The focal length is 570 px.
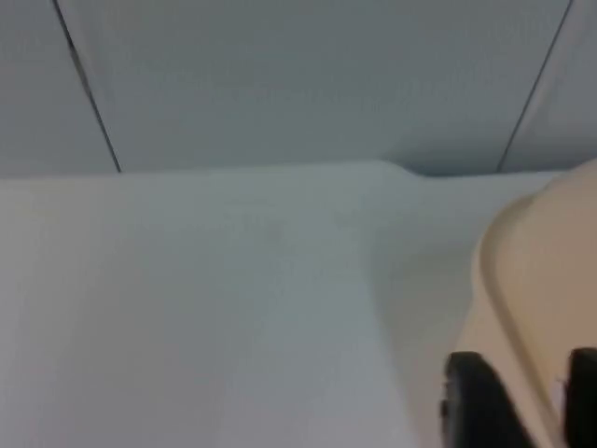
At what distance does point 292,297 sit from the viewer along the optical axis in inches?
19.60

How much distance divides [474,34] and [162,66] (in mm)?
260

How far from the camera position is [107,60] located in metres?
0.468

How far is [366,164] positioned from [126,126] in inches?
9.40

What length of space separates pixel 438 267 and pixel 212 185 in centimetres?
23.5

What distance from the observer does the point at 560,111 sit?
22.18 inches

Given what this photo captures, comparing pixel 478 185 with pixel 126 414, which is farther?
pixel 478 185

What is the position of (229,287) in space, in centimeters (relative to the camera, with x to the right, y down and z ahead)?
(-6.3, 4.7, 50.2)

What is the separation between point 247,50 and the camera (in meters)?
0.471

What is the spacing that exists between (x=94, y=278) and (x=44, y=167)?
139 mm

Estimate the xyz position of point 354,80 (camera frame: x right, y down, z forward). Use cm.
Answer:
(4.6, -13.6, 50.8)

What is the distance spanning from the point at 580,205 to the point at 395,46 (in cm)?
22.9

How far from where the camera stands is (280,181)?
0.578 metres

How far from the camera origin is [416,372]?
45.9 centimetres

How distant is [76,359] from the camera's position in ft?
1.507

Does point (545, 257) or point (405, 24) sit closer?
point (545, 257)

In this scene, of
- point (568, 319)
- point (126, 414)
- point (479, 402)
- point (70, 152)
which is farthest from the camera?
point (70, 152)

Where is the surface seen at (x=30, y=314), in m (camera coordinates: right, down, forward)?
(-0.227, 0.067, 0.483)

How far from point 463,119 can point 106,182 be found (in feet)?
1.171

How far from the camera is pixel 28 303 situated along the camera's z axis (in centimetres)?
48.9

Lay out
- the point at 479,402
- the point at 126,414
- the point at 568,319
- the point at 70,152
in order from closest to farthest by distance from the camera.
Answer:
1. the point at 479,402
2. the point at 568,319
3. the point at 126,414
4. the point at 70,152

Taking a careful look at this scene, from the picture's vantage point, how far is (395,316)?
489 millimetres
